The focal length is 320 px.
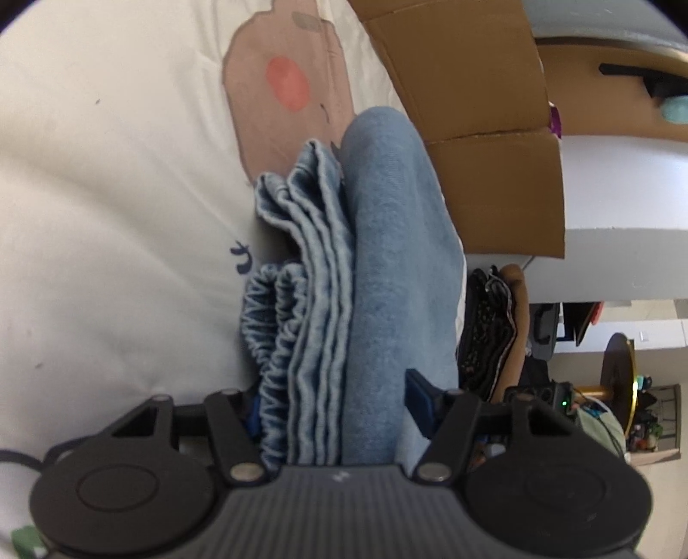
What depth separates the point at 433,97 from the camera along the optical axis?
358mm

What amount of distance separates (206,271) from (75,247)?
55 mm

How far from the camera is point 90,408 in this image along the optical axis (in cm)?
7.6

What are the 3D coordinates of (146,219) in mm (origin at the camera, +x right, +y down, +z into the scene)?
(-68, -29, 94)

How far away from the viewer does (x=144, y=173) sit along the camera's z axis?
0.298 ft

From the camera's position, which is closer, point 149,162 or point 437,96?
point 149,162

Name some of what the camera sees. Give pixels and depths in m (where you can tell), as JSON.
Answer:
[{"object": "gathered elastic waistband", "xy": [275, 317]}, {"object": "cream printed bedsheet", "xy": [108, 215], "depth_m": 0.081}]

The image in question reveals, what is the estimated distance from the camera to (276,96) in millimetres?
145

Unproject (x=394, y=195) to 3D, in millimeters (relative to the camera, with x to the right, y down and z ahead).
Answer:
(21, -43, 121)

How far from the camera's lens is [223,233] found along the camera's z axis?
12.5cm

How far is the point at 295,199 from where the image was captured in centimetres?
13.2

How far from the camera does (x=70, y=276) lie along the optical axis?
0.071 m

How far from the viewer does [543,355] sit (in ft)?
2.978

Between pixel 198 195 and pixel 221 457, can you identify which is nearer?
pixel 221 457

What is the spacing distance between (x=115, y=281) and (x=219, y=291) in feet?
0.150

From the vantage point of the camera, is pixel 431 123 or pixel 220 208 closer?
pixel 220 208

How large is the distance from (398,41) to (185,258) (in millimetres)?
401

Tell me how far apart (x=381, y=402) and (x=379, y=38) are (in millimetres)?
434
